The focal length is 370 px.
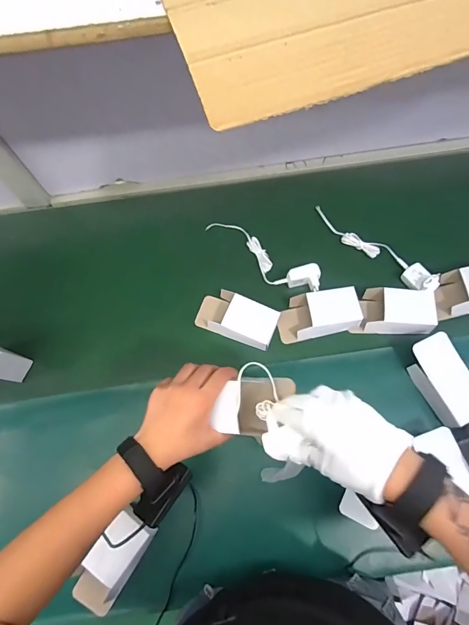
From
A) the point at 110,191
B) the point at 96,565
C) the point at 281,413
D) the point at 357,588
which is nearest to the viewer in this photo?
the point at 281,413

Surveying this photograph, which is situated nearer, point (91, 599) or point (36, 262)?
point (91, 599)

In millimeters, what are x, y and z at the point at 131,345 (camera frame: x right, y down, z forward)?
(-218, 70, 784)

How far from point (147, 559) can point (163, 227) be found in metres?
0.592

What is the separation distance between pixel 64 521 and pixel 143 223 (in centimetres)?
54.8

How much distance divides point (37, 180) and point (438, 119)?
102.8cm

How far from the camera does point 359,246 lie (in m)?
0.727

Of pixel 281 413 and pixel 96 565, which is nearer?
pixel 281 413

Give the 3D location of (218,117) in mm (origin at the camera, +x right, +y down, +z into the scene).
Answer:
(-12, -148, 284)

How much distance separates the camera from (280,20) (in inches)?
12.09

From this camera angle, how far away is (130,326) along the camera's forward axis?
78.5cm

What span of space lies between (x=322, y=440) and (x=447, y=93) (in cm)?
103.6

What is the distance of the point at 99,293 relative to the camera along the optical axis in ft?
2.497

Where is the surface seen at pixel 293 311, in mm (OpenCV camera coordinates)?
(111, -2, 702)

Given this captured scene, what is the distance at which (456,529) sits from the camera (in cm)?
28.6

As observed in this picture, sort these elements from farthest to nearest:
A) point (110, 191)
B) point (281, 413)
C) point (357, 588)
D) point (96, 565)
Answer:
point (110, 191), point (96, 565), point (357, 588), point (281, 413)

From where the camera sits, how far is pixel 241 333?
652 millimetres

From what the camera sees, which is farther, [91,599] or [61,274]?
[61,274]

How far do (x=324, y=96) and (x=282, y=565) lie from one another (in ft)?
2.061

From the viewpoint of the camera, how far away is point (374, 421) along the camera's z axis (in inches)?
14.06

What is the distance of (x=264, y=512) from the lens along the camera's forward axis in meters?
0.595

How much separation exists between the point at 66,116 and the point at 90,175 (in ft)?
0.416

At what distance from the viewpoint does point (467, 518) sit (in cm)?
29.2
